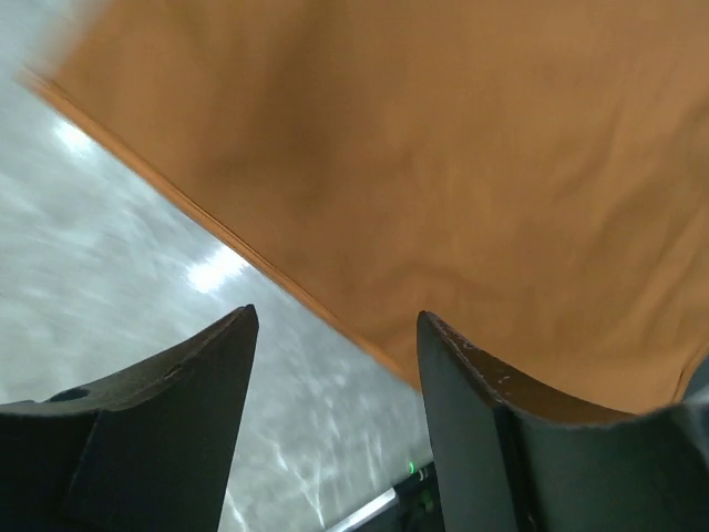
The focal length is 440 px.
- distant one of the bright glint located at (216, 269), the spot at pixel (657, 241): the spot at pixel (657, 241)
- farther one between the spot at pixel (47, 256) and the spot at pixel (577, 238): the spot at pixel (577, 238)
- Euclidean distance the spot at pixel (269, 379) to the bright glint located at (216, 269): 84 mm
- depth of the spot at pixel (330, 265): 263 mm
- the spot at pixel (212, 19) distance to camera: 200 mm
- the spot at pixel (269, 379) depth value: 284 mm
